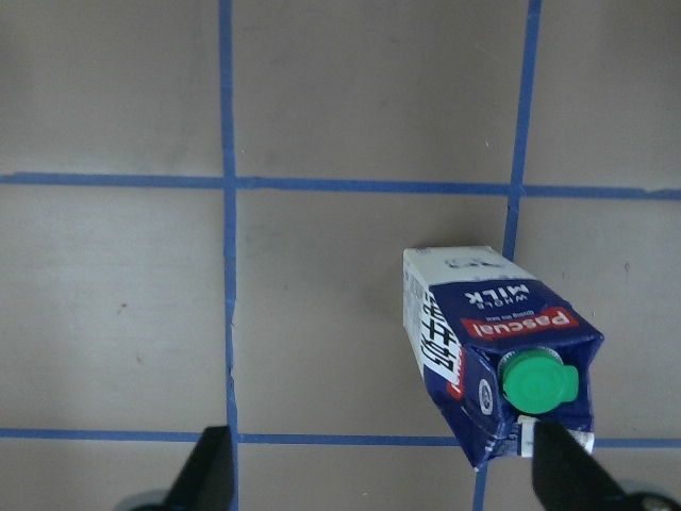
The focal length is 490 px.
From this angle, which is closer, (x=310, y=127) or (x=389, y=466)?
(x=310, y=127)

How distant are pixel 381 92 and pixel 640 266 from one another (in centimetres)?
26.9

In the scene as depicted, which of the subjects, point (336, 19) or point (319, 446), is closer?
point (336, 19)

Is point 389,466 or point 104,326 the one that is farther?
point 389,466

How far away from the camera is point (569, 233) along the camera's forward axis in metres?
0.420

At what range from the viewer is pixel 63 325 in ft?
1.427

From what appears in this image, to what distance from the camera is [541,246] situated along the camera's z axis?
0.422 meters

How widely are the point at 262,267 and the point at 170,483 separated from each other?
9.28 inches

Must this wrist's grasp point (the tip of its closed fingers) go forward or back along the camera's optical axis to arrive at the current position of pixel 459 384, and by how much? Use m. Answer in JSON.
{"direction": "forward", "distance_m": 0.129}

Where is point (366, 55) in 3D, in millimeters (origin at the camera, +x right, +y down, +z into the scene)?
(19, -155, 384)

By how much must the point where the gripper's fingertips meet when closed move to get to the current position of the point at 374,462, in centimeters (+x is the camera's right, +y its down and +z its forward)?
(1.8, 13.9, 31.1)

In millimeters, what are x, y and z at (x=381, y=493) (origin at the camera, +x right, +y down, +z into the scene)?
(38, 230, 479)

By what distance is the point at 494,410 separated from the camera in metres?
0.244

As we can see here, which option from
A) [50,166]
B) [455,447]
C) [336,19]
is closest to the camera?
[336,19]

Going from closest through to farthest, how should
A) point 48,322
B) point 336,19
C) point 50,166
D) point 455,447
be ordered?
point 336,19 → point 50,166 → point 48,322 → point 455,447

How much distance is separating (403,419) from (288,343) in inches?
5.12

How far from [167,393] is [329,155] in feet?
0.851

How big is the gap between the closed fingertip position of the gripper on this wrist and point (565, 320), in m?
0.147

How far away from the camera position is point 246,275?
1.396ft

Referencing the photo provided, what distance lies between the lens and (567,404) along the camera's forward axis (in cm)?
24.5

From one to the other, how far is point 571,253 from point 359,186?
0.192 metres

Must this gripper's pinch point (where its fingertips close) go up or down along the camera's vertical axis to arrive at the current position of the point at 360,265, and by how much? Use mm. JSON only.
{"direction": "up", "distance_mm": 49}

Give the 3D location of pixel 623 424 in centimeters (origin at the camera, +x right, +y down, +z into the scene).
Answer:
(26.4, 15.9, 46.4)

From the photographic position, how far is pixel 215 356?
443 millimetres

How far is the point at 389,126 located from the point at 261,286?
17.3 centimetres

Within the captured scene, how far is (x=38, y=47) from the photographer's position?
38.1 cm

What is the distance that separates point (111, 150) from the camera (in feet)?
1.311
